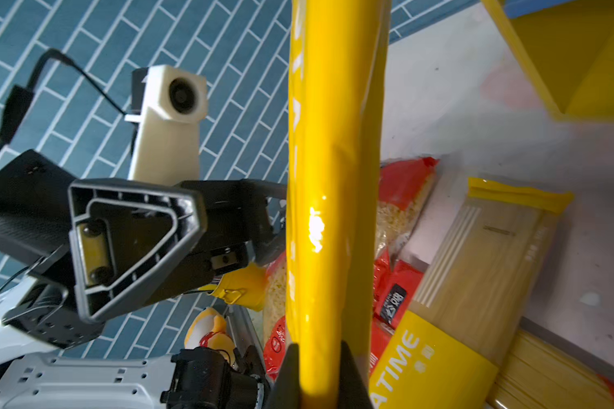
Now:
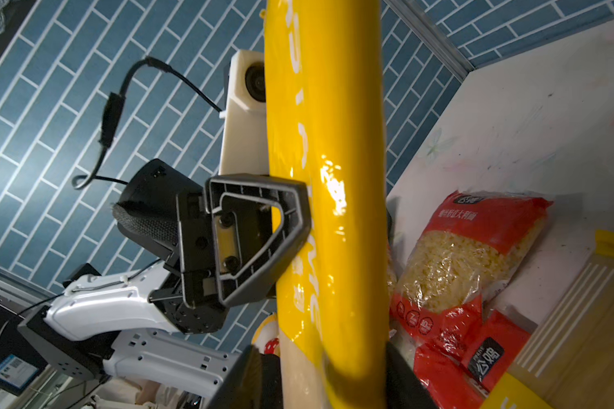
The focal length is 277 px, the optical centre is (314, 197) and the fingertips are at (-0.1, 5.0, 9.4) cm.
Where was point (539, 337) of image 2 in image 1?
[429, 274]
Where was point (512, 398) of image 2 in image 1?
[410, 329]
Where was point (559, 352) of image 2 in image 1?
[443, 283]
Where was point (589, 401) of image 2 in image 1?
[464, 316]
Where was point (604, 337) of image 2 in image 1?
[472, 262]
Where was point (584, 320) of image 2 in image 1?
[460, 253]
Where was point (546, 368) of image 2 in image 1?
[434, 298]
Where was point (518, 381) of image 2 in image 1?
[415, 315]
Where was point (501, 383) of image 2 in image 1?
[403, 320]
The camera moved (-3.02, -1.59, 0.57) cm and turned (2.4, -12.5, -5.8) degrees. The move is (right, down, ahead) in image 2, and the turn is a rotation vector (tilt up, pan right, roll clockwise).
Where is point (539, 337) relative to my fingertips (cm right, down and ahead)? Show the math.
Match in image 1: (429, 274)
Lens distortion: small
With the camera's turn undone = (429, 274) rotated by (-2.4, 12.5, 5.8) degrees = (500, 313)
Shift in x = 500 - 539 = -39 px
Pixels from centre = 500 - 314 = 186 px
Depth = (focal length * move right - pixels from centre * move ahead) / shift = (277 * (-3.02) - 186 * 0.57) / (-39) = (-836.54 - 106.02) / (-39) = -942.56 / (-39) = 24.2 cm
Right of the camera: about 19.7 cm
Down from the camera: about 11.4 cm
From the fingertips = (right, down, depth) - fingertips = (19.7, 11.4, 24.2) - (-0.1, 5.0, 9.4) = (19.8, 6.4, 14.8) cm
Between the fingers? no
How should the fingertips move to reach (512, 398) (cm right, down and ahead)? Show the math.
Match in image 1: (410, 329)
Lens distortion: small
With the camera's turn undone = (410, 329) rotated by (-2.4, 12.5, 5.8) degrees = (471, 372)
Shift in x = 471 - 512 = -41 px
Pixels from centre = 471 - 314 = 157 px
Depth = (focal length * move right - pixels from centre * move ahead) / shift = (277 * (-3.02) - 157 * 0.57) / (-41) = (-836.54 - 89.49) / (-41) = -926.03 / (-41) = 22.6 cm
Right of the camera: about 16.2 cm
Down from the camera: about 15.3 cm
From the fingertips = (right, down, depth) - fingertips = (16.2, 15.3, 22.6) - (-0.1, 5.0, 9.4) = (16.3, 10.3, 13.2) cm
Between the fingers? no
